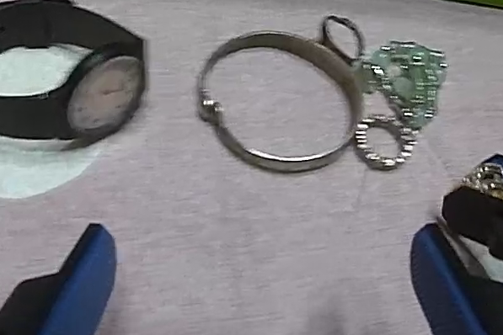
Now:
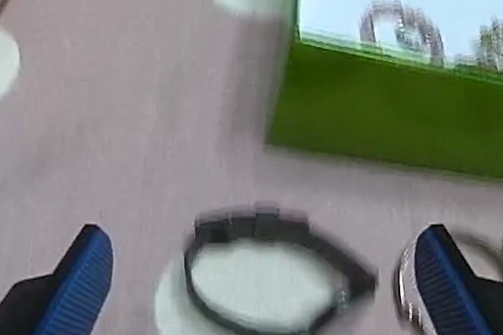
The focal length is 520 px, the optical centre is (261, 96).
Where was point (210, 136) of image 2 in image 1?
out of view
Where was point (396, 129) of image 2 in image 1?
out of view
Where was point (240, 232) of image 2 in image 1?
[6, 26]
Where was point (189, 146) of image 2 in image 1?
out of view
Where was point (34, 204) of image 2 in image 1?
out of view
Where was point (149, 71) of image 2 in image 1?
out of view
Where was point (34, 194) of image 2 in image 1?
out of view
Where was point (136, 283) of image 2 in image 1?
out of view
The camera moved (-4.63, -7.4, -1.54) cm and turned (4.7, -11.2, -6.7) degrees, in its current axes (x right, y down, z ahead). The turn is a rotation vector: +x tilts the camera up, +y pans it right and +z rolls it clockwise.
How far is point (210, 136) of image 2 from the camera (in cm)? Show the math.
Match in image 1: out of view, so can't triangulate
Depth: about 24.5 cm
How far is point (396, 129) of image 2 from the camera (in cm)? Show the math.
Match in image 1: out of view, so can't triangulate
Depth: about 22.3 cm
